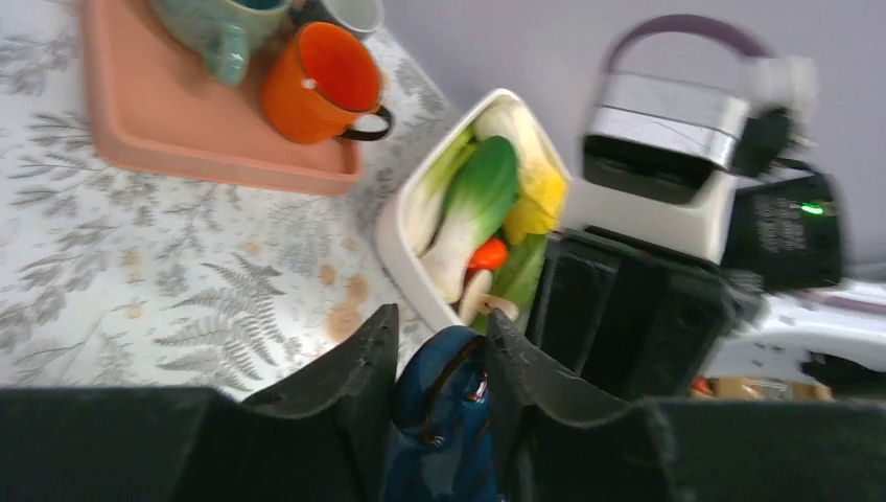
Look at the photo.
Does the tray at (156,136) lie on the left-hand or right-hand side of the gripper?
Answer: left
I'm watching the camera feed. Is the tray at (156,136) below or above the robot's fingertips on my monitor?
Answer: above
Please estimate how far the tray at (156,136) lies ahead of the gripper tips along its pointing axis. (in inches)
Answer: 9.0
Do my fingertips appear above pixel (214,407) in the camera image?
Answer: yes
